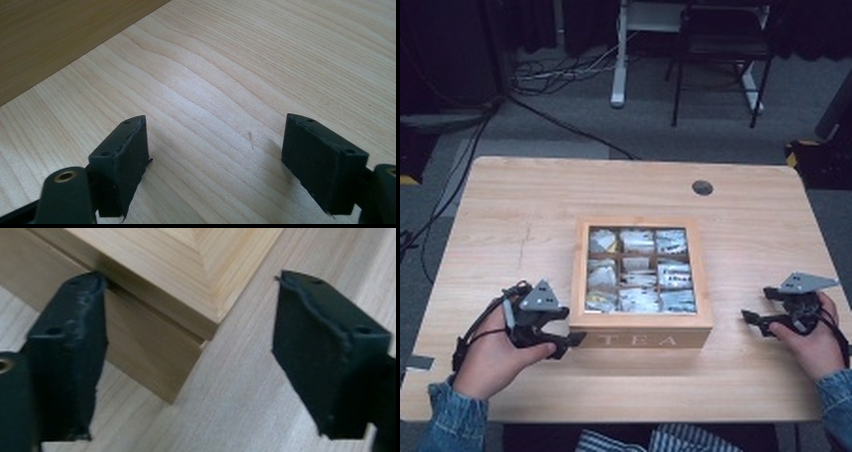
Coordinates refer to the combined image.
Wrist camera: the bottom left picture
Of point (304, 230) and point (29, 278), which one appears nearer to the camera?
point (29, 278)

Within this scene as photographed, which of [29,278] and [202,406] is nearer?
[29,278]

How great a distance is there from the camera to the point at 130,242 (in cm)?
8.8

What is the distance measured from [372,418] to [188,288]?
4.9cm

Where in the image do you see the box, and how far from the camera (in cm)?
[181,266], 8.7 cm

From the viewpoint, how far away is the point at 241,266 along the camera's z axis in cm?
9.0

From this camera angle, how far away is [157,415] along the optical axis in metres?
0.16

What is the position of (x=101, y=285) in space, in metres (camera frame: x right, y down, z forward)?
(-0.023, -0.013, 0.085)

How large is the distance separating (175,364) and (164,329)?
0.02m

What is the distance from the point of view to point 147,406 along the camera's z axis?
0.536 ft

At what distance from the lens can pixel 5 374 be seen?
2.65 inches

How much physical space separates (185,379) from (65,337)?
61mm

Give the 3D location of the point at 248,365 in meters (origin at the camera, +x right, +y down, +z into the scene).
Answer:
(0.023, 0.012, 0.178)

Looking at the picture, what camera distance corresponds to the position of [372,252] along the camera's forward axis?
0.707 ft

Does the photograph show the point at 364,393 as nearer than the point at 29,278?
Yes

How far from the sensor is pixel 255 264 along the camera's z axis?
91mm

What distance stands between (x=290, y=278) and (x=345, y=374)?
32mm

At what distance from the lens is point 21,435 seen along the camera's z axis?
2.19 inches
